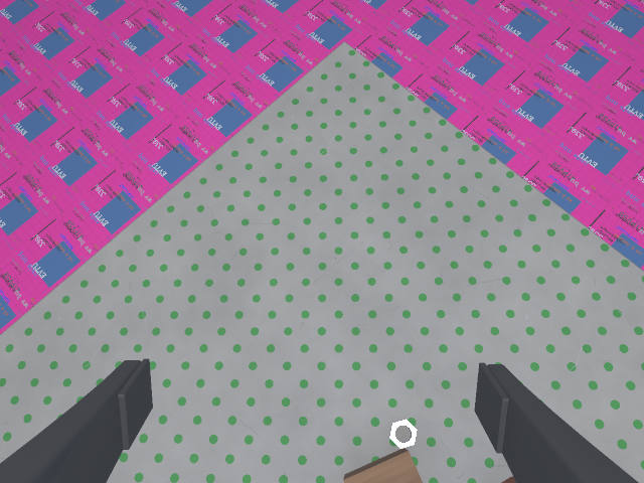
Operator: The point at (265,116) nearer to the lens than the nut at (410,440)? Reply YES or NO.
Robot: NO
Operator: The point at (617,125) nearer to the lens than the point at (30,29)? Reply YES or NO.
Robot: YES
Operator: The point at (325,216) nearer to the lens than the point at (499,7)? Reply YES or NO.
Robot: YES
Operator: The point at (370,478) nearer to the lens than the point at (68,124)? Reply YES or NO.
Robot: YES
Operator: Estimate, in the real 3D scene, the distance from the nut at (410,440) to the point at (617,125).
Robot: Roughly 1.485m
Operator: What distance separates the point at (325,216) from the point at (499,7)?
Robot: Roughly 1.562m
